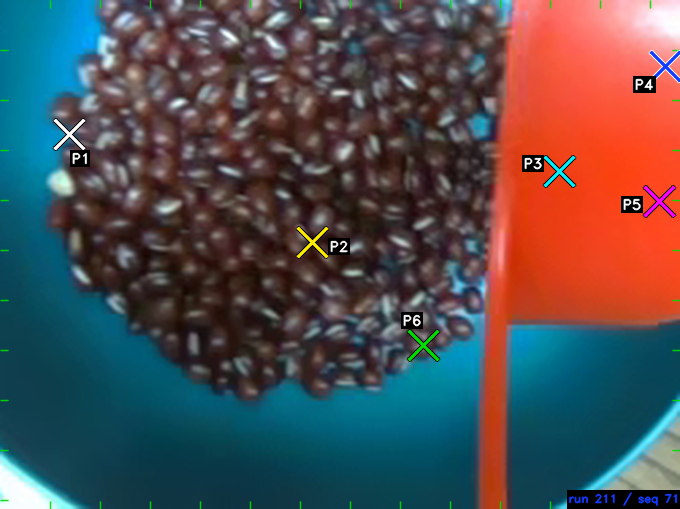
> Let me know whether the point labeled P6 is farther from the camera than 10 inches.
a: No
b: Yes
a
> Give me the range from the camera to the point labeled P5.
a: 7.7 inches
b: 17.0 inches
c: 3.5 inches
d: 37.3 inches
c
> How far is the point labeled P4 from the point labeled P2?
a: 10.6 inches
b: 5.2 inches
b
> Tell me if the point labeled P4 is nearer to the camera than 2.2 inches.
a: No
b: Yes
a
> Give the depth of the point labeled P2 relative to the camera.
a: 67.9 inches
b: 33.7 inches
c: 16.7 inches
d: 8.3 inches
d
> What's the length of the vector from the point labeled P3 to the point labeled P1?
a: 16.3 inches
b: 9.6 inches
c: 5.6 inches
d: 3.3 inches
c
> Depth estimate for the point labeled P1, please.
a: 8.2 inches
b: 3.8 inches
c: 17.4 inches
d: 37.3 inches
a
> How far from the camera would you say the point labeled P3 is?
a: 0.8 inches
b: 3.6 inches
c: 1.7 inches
b
